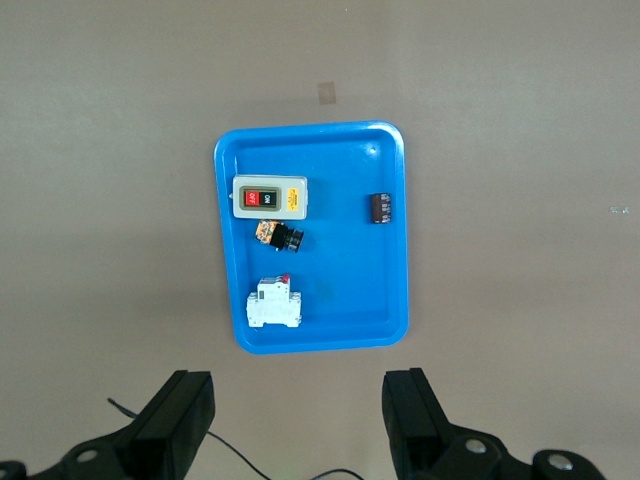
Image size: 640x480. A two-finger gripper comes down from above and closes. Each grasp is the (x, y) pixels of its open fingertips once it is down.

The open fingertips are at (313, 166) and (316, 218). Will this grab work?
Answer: No

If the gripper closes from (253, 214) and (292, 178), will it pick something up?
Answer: No

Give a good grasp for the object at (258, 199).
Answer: [[272, 168], [273, 223]]

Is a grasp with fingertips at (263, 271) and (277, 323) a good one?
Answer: Yes

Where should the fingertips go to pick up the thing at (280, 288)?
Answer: [[248, 287], [304, 300]]

